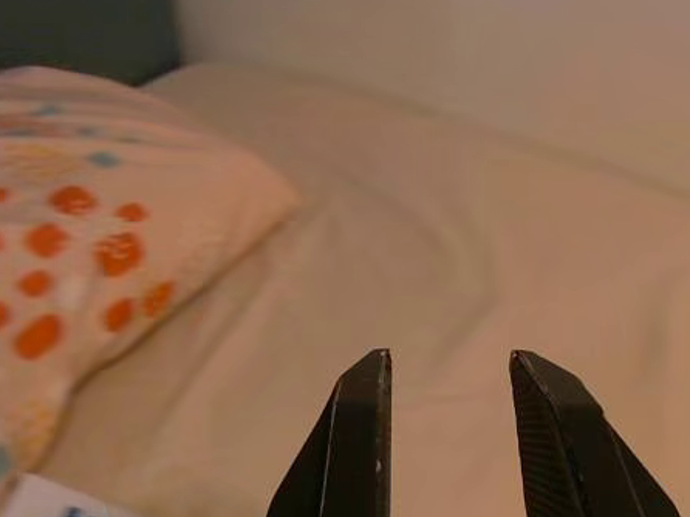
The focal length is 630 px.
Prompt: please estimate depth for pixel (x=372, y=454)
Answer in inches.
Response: 3.1 inches

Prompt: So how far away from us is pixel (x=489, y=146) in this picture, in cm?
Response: 86.1 centimetres

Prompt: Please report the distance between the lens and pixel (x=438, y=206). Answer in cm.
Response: 76.7 centimetres

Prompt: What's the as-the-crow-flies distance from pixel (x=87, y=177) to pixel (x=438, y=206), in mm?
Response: 389 millimetres

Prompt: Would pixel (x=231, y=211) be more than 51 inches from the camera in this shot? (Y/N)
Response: N

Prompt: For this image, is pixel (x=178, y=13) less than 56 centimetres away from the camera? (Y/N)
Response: N

